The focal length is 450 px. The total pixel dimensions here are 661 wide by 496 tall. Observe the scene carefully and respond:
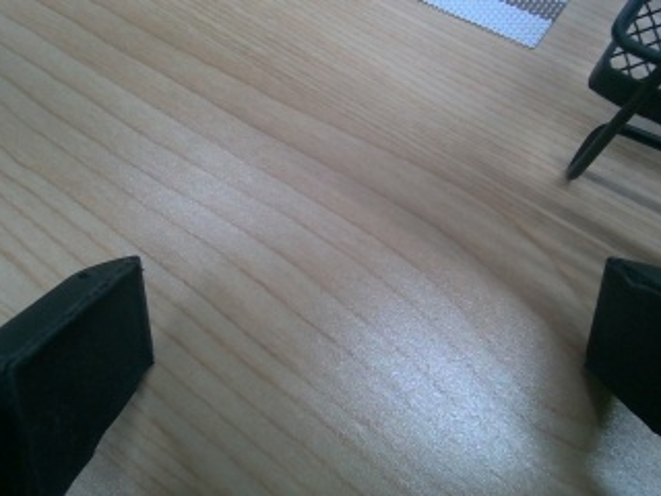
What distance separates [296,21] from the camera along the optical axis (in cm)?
14.3

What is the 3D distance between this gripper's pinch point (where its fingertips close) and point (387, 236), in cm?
1.1

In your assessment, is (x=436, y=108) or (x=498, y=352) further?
(x=436, y=108)

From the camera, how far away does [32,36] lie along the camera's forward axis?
5.52 inches

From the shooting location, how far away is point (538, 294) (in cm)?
10.3

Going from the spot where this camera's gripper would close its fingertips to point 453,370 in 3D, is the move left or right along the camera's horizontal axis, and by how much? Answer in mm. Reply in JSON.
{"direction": "right", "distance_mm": 18}

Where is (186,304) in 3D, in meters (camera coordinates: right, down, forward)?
(-0.033, 0.013, 0.102)

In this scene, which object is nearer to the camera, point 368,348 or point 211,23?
point 368,348

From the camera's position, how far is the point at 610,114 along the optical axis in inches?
4.97

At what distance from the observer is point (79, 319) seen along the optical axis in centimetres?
6.3

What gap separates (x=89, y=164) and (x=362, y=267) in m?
0.077

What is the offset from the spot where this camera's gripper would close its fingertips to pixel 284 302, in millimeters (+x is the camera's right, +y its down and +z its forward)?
(-19, 6, -10)

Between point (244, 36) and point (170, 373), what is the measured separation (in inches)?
4.08

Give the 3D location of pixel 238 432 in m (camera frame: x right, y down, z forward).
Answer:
(-0.019, 0.037, 0.090)

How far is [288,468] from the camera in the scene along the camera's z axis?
0.287ft

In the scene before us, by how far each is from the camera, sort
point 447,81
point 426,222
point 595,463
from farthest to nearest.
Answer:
point 447,81, point 426,222, point 595,463

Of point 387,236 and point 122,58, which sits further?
point 122,58

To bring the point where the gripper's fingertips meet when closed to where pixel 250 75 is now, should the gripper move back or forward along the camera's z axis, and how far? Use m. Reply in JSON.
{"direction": "forward", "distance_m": 0.020}

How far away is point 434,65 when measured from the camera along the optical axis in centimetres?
13.5

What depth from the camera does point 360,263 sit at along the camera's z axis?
106 millimetres

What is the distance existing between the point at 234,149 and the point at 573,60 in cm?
10.5

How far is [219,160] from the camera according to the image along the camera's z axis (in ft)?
0.391

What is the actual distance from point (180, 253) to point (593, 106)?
0.120m

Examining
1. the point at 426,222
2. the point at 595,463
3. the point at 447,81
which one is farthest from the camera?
the point at 447,81

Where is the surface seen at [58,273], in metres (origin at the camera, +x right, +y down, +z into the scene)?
(-0.064, 0.006, 0.105)

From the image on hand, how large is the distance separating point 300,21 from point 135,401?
12.0cm

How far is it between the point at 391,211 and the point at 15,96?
114 mm
